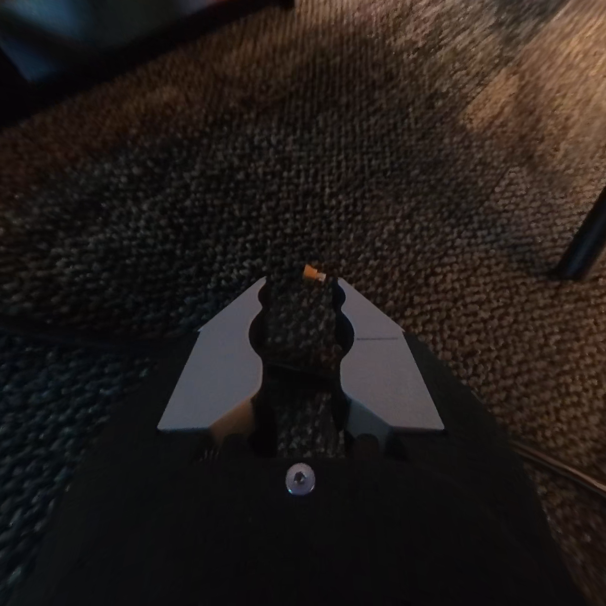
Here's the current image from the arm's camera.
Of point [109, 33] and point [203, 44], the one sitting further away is point [203, 44].
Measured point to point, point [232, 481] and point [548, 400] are 0.196 meters apart.
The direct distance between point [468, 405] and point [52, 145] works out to 0.267 meters.
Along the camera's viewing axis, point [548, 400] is 0.155 meters out.
